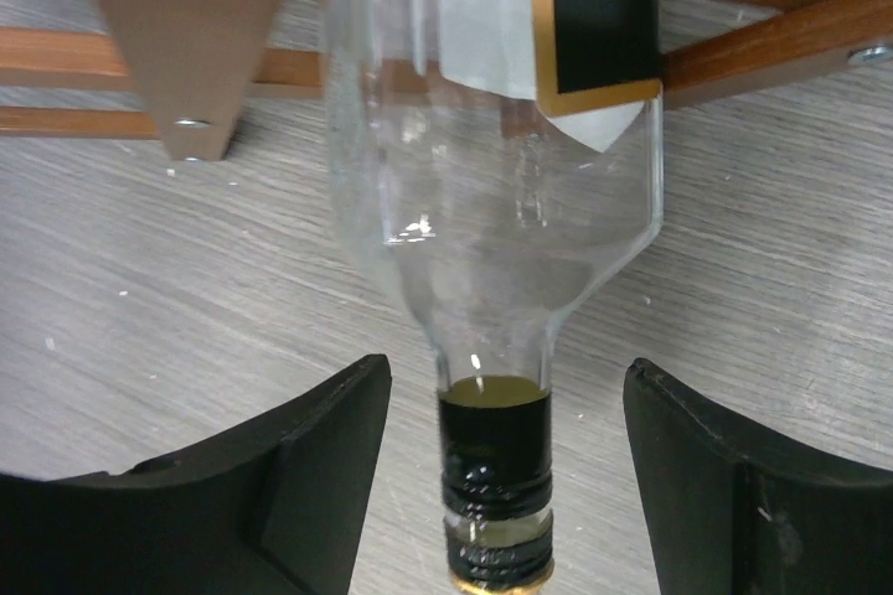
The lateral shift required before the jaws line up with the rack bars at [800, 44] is 5 cm to the right.
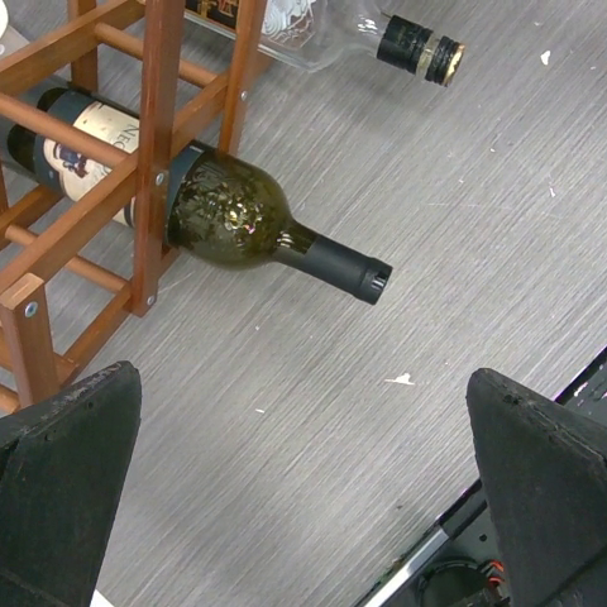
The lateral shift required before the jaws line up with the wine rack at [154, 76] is 7 cm to the left.
